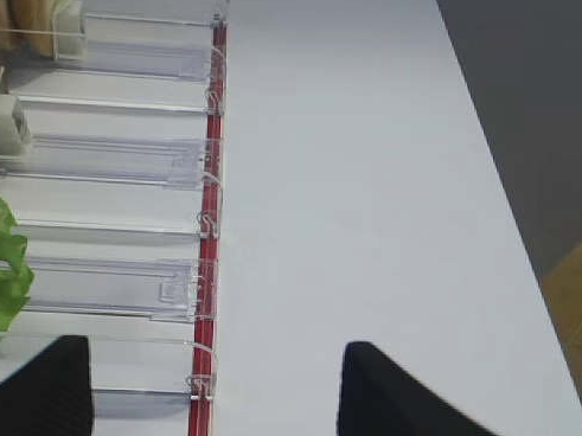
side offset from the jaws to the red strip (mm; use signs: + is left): +8
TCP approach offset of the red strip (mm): 198
